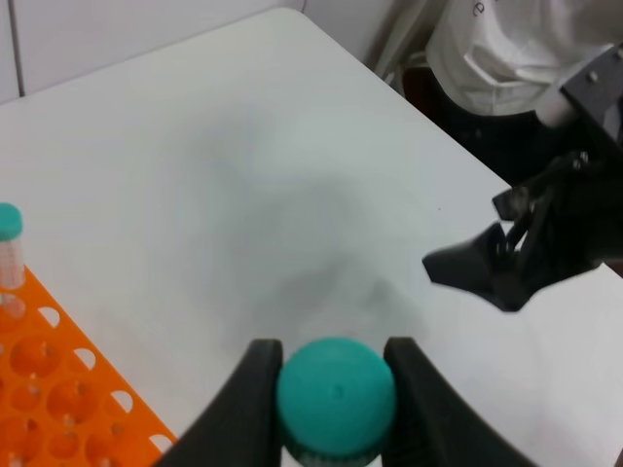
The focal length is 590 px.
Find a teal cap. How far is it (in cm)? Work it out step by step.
Location: (336, 389)
Edge pixels: (276, 401), (395, 401)
Size in pixels = 395 - 276 = 119 px
Actual size ≈ 2.0 cm
Distance from the camera = focal length * actual size / size in pixels = 590 * 2.0 / 119 = 9.9 cm
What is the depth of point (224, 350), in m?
0.407
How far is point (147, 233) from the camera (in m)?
0.443
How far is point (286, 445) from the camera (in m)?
0.099
